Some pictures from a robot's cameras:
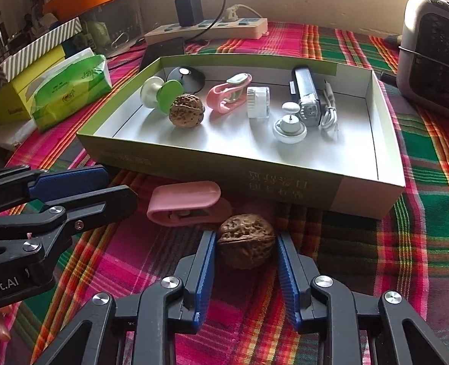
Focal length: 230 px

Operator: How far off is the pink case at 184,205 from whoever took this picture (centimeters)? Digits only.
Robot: 12.5
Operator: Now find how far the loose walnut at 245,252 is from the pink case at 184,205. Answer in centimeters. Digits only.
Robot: 4.1
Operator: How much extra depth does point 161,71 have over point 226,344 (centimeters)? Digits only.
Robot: 16.1
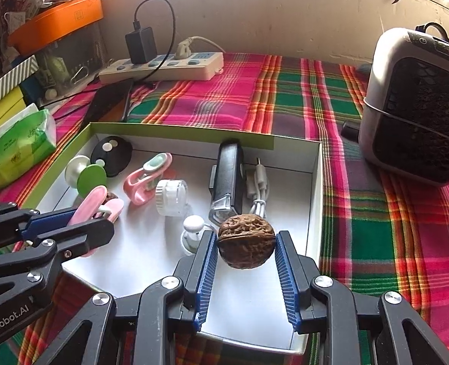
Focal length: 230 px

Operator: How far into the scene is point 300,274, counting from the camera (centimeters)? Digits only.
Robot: 8.1
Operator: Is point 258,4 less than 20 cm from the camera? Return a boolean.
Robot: False
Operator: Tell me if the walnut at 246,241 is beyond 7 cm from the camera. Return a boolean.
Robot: True
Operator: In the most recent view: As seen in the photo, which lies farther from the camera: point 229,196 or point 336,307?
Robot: point 229,196
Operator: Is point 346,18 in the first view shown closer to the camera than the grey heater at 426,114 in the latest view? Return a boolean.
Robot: False
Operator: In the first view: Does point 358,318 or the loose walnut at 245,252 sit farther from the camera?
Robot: loose walnut at 245,252
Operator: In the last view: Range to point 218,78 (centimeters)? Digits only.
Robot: 34.8
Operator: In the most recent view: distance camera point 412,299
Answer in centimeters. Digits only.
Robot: 10.6
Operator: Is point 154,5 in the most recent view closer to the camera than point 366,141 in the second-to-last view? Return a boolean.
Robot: False
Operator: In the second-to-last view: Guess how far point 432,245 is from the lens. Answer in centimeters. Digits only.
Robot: 10.1
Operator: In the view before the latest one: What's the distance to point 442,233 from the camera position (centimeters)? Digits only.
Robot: 10.4
